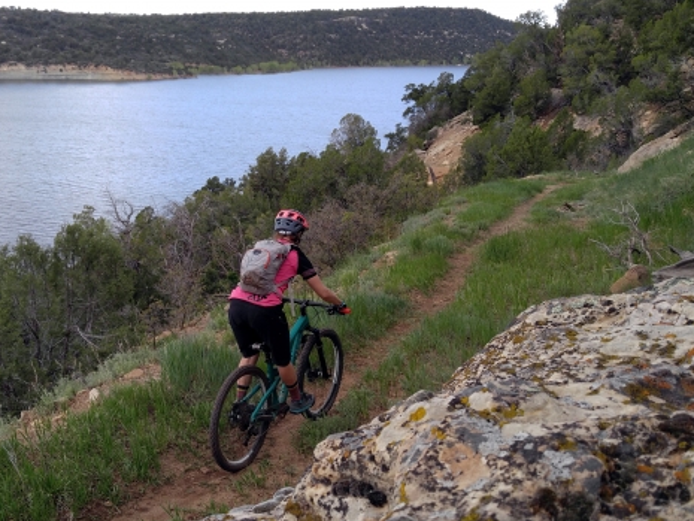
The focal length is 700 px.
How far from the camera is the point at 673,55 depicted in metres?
31.7

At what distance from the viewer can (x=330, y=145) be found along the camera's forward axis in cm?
3083

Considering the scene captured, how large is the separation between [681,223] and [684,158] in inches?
280

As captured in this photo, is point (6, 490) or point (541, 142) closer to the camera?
point (6, 490)

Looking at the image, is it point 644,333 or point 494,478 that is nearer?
point 494,478

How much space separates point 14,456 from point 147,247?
58.7ft

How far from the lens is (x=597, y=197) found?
15.7m

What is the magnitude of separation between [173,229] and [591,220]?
47.0 feet

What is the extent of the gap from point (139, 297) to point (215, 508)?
58.7ft

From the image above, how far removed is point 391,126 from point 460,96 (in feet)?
59.0

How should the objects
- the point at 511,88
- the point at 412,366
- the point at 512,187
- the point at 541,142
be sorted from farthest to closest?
the point at 511,88 → the point at 541,142 → the point at 512,187 → the point at 412,366

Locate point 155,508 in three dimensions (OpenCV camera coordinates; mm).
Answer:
(-1245, 1613, 4428)

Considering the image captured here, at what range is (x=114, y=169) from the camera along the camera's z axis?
155 ft

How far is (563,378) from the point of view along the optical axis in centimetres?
260

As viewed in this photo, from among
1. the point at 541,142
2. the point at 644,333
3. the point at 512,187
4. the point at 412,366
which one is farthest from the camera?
the point at 541,142

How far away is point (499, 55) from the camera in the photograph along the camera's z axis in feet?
179

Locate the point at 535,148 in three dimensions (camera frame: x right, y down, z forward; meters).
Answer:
(7.77, -4.64, 30.02)

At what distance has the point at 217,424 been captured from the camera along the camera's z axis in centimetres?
471

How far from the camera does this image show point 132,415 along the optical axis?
514 centimetres

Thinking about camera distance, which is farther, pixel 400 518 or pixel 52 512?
pixel 52 512

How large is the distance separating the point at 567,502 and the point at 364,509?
22.5 inches

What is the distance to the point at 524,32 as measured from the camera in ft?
176

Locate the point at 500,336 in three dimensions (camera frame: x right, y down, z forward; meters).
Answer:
(0.85, 0.43, 3.95)
